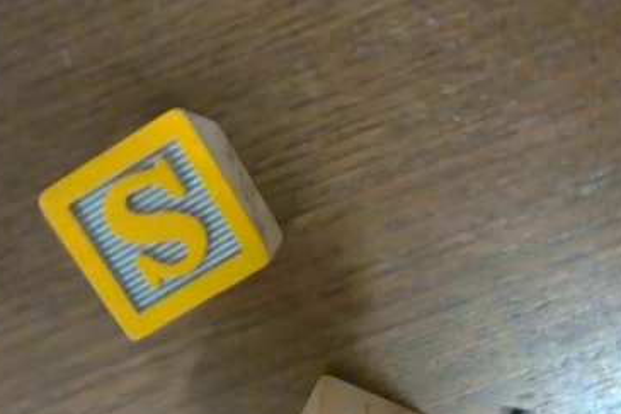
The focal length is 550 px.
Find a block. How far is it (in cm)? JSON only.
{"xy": [157, 215], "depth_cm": 9.5}
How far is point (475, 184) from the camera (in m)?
0.127
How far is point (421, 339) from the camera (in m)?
0.133
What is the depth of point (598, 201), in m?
0.127
